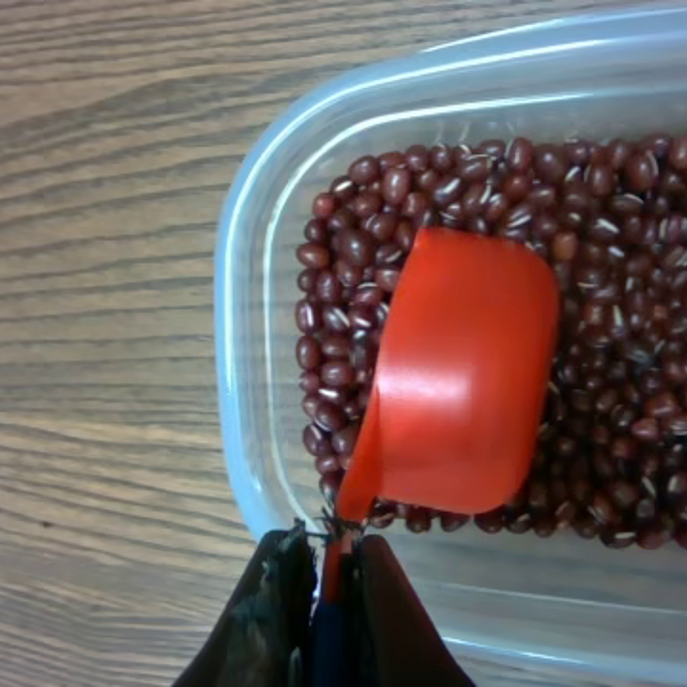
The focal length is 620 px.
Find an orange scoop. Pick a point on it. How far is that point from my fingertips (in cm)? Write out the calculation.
Where the fingertips would meet: pixel (342, 568), depth ≈ 9.5 cm
Orange scoop: pixel (445, 449), depth ≈ 12.4 cm
Forward = object depth − fingertip depth = 12.4 − 9.5 = 2.9 cm
Right of the fingertips ≈ 2.1 cm
Down from the fingertips ≈ -1.3 cm
Total distance = √(forward² + right² + down²) = √(2.9² + 2.1² + (-1.3)²) = 3.8 cm
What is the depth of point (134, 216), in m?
0.21
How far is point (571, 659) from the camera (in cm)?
18.8
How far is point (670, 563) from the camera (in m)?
0.18
